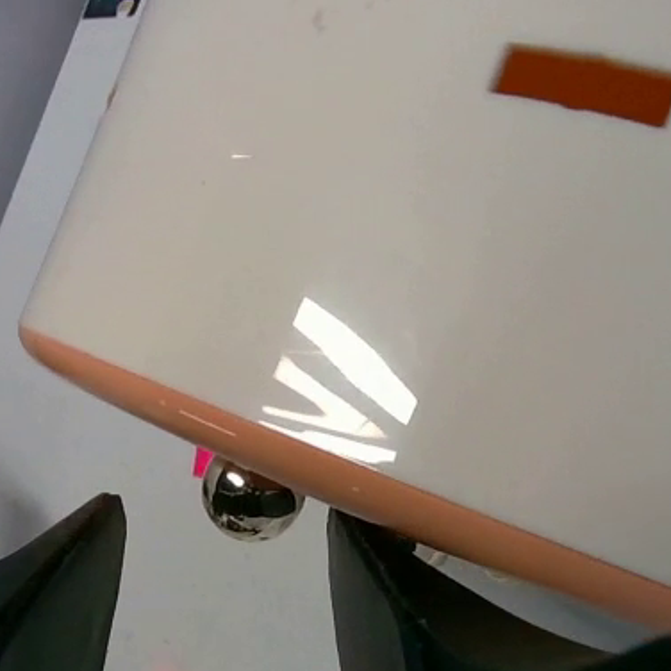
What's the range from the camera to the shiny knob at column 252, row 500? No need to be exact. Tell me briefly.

6 inches.

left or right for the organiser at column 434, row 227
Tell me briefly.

Easy: right.

